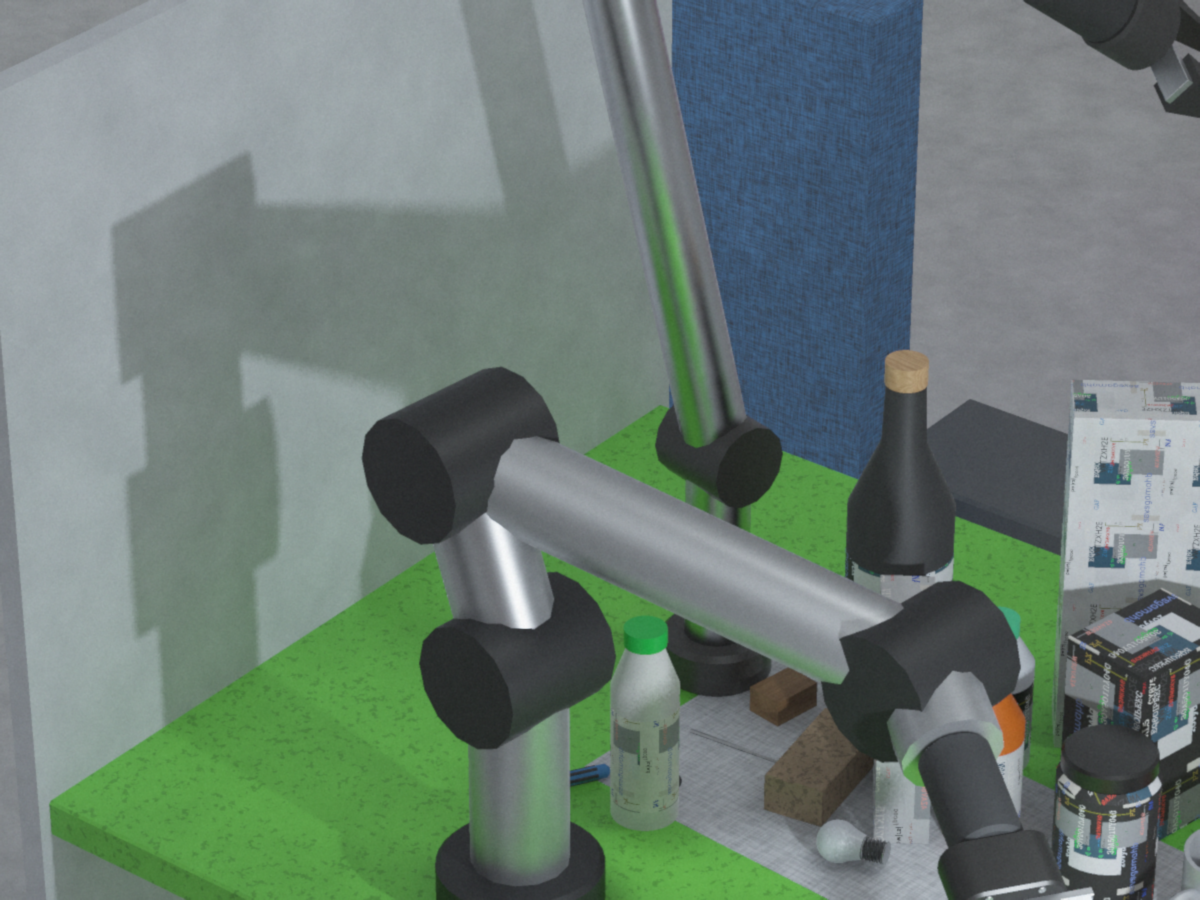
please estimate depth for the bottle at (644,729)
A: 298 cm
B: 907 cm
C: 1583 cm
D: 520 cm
A
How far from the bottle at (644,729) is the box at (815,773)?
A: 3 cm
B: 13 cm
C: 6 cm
B
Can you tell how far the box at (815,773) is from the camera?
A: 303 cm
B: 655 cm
A
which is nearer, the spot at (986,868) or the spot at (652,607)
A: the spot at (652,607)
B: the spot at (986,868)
B
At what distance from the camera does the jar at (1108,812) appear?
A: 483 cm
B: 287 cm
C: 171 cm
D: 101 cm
B
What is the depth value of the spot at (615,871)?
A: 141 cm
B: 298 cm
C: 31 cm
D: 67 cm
B
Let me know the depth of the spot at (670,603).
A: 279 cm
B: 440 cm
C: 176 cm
A
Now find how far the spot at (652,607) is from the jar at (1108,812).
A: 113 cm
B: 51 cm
B
